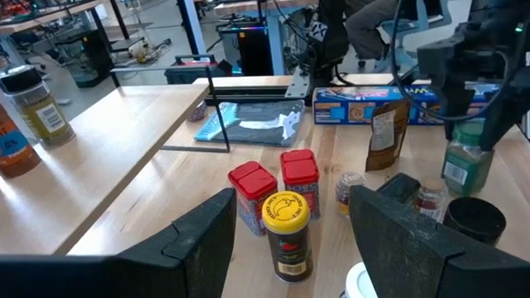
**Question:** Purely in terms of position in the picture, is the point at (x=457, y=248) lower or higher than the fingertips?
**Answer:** lower

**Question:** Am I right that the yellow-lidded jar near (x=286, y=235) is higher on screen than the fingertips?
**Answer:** no

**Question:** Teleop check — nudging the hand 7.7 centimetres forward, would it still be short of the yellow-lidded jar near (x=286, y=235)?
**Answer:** yes

